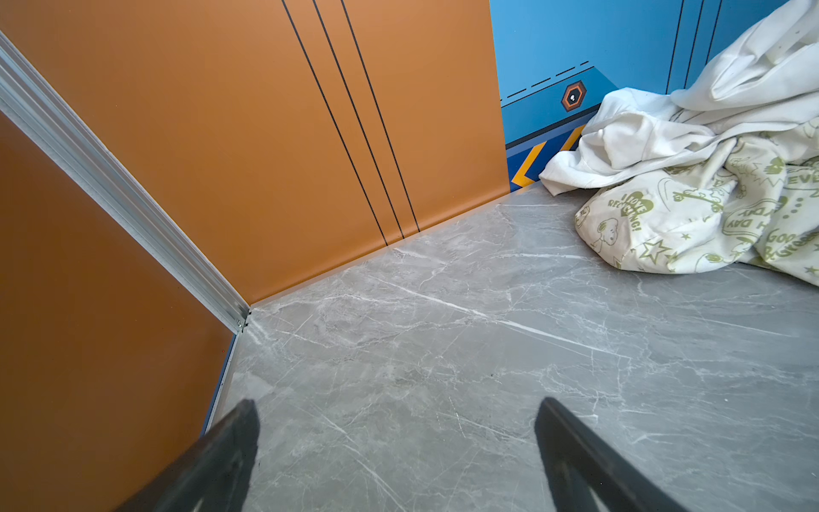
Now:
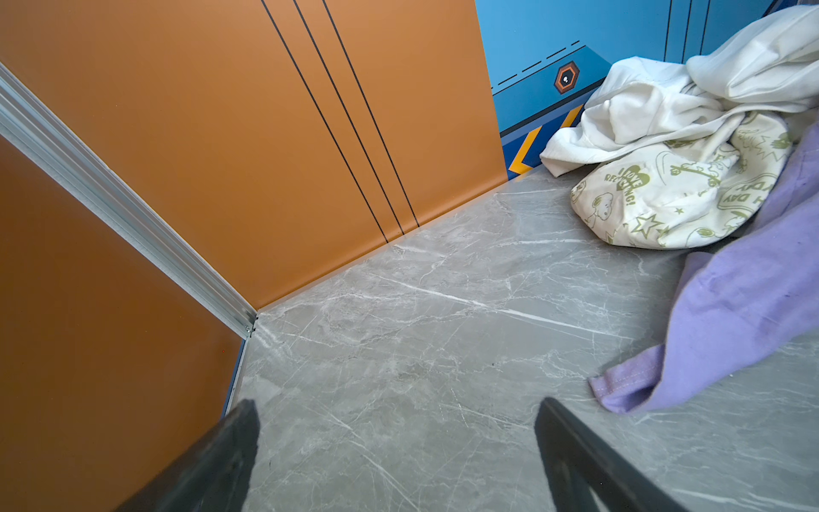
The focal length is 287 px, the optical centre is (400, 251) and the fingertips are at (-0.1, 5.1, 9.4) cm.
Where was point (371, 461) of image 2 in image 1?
[365, 467]
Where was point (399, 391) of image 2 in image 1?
[396, 396]
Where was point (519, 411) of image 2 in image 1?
[517, 424]
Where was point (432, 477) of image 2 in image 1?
[428, 486]
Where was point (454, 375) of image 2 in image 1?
[452, 383]
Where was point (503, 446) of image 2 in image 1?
[501, 458]
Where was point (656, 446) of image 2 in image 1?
[652, 467]
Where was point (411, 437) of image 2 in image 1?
[407, 444]
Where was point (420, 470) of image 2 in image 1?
[415, 478]
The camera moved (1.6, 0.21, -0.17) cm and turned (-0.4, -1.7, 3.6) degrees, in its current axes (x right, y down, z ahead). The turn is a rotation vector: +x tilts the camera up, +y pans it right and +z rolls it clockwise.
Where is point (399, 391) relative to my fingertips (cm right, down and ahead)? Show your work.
In image 1: (396, 396)
Lens distortion: small, but non-square pixels can throw off triangulation
Estimated depth ≈ 34.0 cm
Right of the camera ≈ -0.1 cm
Down from the camera ≈ 15.5 cm
From the fingertips = (right, down, depth) - fingertips = (-0.1, 15.5, 34.0) - (-0.1, 5.1, 9.4) = (0.0, 10.4, 24.6) cm
Would the fingertips close on that exact spot? no
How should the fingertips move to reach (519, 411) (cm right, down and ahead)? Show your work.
In image 1: (517, 424)
Lens distortion: small
With the camera's turn undone = (517, 424) rotated by (0.4, 1.7, -3.6) degrees = (537, 416)
Shift in x = 537 - 519 = 18 px
Pixels from centre = 537 - 400 = 137 px
Depth = (focal length · move right - pixels from centre · move ahead) / shift = (287 · 1.6 - 137 · (-0.17)) / 18 = (459.2 - (-23.29)) / 18 = 482.49 / 18 = 26.8 cm
Right of the camera ≈ 11.2 cm
Down from the camera ≈ 14.0 cm
From the fingertips = (right, down, depth) - fingertips = (11.2, 14.0, 26.8) - (-0.1, 5.1, 9.4) = (11.3, 8.9, 17.4) cm
Would the fingertips close on that exact spot? no
